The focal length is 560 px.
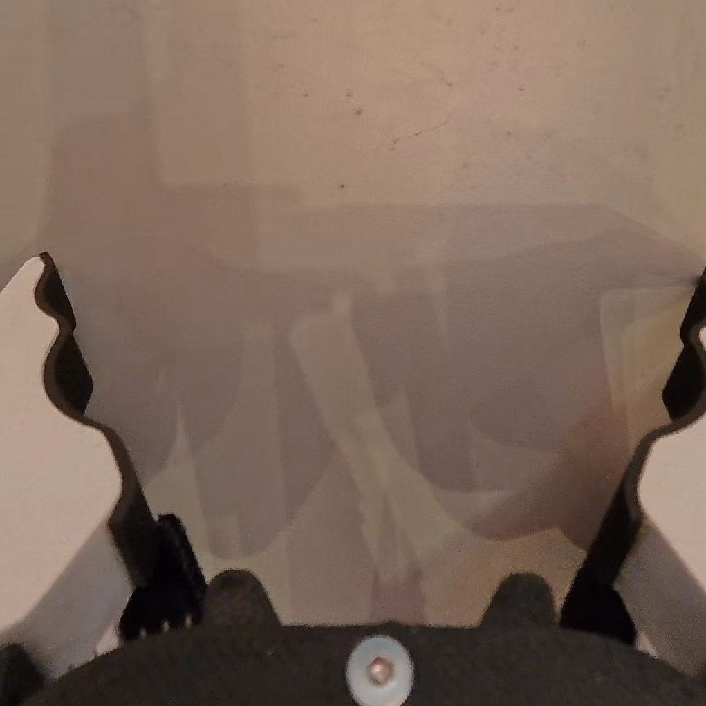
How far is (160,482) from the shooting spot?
13.8 centimetres

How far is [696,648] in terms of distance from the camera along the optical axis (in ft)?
0.205

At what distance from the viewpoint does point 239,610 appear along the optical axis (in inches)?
2.42

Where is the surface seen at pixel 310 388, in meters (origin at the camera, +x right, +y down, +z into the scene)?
(-0.010, 0.007, 0.138)

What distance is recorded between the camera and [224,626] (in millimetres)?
60

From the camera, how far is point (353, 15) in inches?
5.57

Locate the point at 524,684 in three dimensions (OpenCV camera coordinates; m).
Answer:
(0.015, 0.028, 0.052)

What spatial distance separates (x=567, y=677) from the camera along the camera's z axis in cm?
5.2

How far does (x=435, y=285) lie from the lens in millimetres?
138

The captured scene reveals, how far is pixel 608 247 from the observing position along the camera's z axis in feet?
0.447

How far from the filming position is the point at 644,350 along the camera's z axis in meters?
0.135
